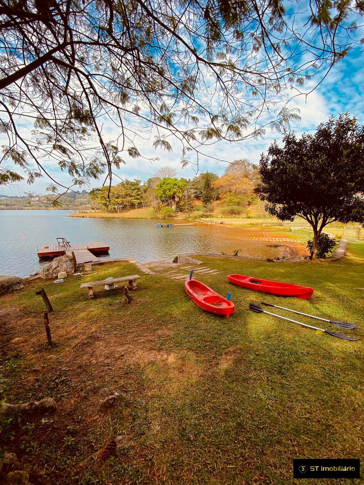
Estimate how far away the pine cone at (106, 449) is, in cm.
194.3
